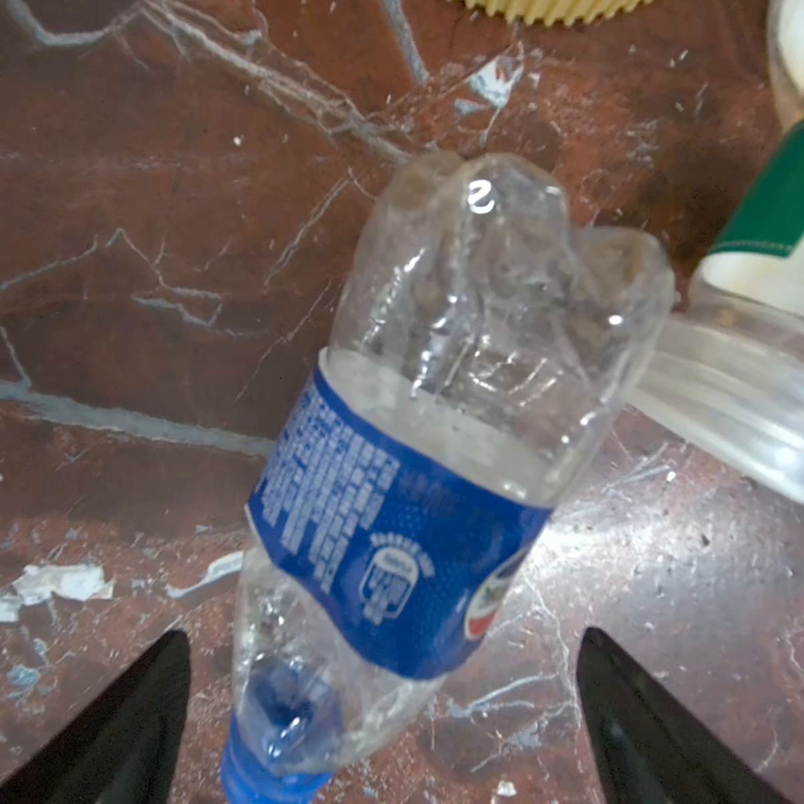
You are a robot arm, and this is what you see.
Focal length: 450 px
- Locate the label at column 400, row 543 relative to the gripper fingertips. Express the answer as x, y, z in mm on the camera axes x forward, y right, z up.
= (-14, 4, 27)
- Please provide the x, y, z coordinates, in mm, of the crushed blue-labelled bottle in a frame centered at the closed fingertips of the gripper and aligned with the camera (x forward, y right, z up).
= (-12, 4, 19)
